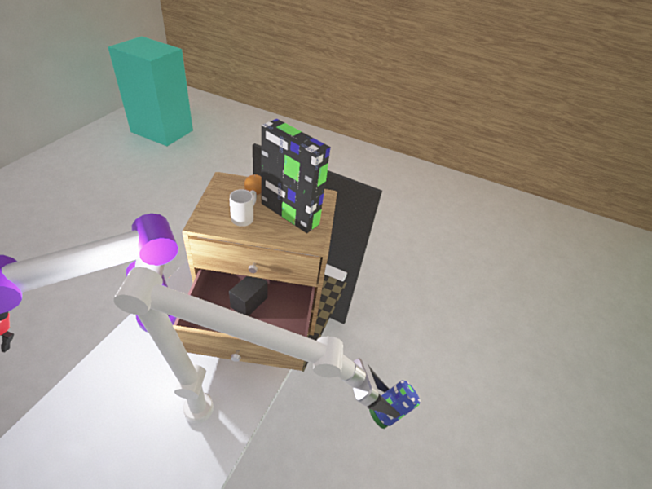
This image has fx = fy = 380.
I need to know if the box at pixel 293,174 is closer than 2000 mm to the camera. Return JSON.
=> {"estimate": true}
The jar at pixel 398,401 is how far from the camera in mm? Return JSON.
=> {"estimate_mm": 978}
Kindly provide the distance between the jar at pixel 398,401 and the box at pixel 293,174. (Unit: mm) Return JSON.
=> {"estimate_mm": 663}
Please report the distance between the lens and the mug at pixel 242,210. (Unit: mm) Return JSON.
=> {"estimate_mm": 1086}
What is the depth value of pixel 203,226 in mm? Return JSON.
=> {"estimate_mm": 1107}
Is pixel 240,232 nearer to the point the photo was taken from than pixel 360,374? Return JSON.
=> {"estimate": false}
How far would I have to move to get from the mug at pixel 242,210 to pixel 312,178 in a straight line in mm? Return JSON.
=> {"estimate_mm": 235}
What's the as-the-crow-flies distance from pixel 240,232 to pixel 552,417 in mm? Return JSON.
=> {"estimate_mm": 1990}
